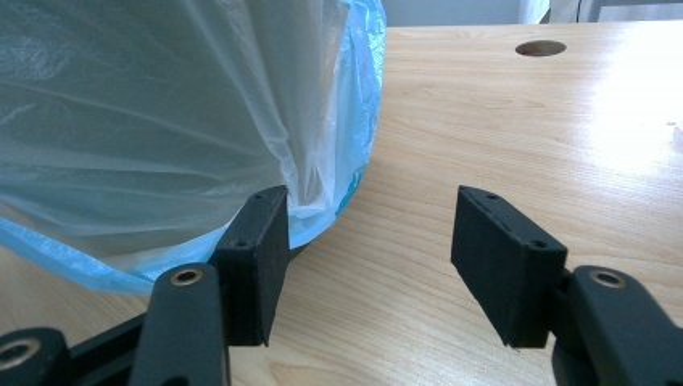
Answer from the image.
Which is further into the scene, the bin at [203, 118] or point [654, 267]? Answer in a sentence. Point [654, 267] is further.
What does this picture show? A black two-fingered gripper is open above a light wood-grain tabletop, next to a container lined with a thin blue plastic bag.
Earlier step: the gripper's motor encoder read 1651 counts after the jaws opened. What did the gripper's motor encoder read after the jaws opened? It read 1651 counts.
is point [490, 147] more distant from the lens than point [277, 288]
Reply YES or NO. YES.
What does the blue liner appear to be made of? Thin plastic film
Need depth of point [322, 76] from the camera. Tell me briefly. 6.2 in.
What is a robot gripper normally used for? It is used to grasp and hold objects so they can be moved.
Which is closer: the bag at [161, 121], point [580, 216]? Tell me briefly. The bag at [161, 121], I think.
